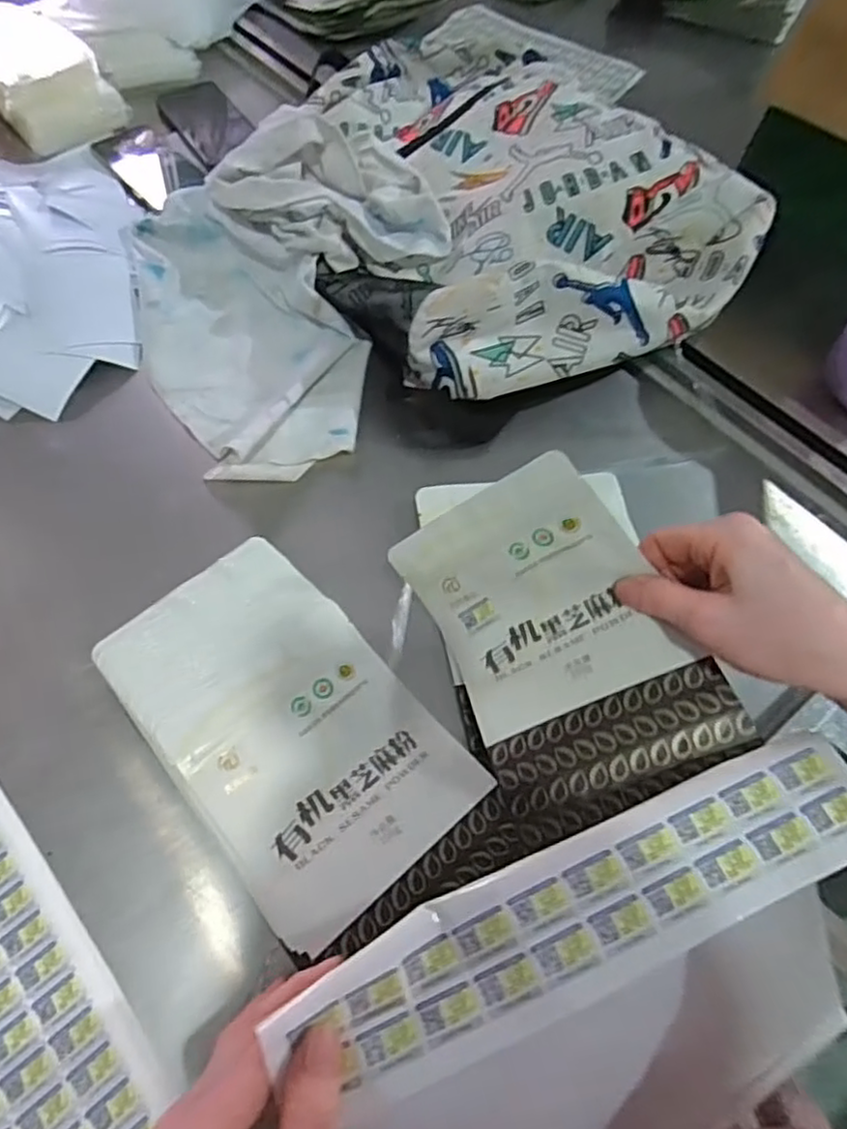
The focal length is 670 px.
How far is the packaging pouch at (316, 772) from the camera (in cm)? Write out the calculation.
Edges: (148, 607), (395, 881)
Physical size ≈ 22.3 cm
Apparent size = √((395 - 148)² + (881 - 607)²) = 369 px
Depth = focal length × physical size / apparent size = 670 × 22.3 / 369 = 40.5 cm
